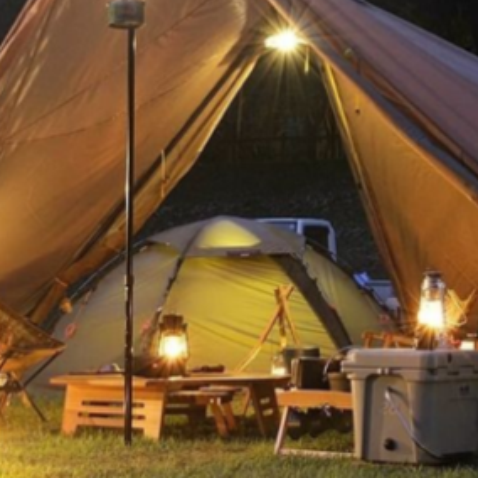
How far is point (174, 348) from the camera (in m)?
7.781
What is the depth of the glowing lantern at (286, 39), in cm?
814.8
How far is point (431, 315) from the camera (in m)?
6.129
